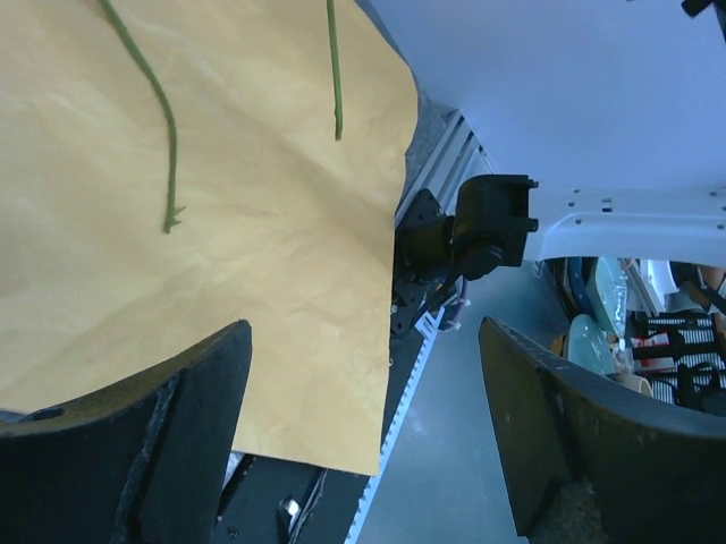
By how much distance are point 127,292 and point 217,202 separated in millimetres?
101

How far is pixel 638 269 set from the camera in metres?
1.240

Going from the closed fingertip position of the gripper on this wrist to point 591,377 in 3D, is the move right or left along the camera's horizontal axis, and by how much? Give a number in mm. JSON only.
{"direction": "right", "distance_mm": 49}

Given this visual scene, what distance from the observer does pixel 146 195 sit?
309mm

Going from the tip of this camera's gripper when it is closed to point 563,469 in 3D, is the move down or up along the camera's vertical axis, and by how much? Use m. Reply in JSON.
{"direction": "down", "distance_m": 0.020}

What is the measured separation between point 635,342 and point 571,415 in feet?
15.228

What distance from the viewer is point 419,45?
0.633m

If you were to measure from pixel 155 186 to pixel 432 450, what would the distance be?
1.212 ft

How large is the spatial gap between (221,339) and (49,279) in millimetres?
194

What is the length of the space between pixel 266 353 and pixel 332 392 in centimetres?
6.7

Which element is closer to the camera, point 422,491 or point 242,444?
point 242,444

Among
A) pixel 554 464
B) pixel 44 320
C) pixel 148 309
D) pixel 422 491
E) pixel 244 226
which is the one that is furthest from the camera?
pixel 422 491

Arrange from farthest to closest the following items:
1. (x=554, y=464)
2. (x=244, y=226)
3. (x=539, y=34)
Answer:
1. (x=539, y=34)
2. (x=244, y=226)
3. (x=554, y=464)

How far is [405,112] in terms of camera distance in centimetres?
56.5

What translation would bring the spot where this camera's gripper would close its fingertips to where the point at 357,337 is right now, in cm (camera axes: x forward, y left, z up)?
(25.7, 0.9, -4.0)

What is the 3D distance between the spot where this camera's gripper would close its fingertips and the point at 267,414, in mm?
205

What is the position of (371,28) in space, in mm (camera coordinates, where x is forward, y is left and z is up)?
(564, -3, 313)

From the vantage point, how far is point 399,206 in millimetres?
530

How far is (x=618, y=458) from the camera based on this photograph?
0.066m

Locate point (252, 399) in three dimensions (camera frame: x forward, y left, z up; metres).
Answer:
(0.319, 0.084, -0.091)

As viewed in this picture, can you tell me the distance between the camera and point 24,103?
260 millimetres

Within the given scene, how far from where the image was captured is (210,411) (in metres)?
0.110

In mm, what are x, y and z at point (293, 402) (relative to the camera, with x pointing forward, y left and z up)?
(341, 59, -100)

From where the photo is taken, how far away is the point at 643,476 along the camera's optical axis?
6.0 cm

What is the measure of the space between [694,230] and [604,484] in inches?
15.13

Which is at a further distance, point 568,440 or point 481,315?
point 481,315
